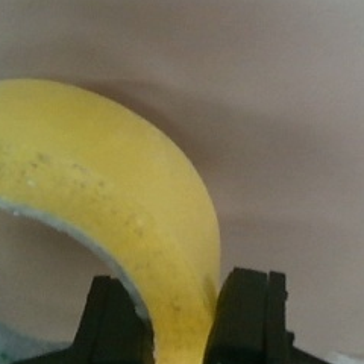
measured distance the tape at pixel 40,161 to the spot at pixel 12,128: 1.1 centimeters
the tape at pixel 40,161 observed depth: 12.7 centimeters
the spot at pixel 28,117-the spot at pixel 250,196 closer to camera: the spot at pixel 28,117
measured depth of the spot at pixel 153,21: 19.8 centimeters
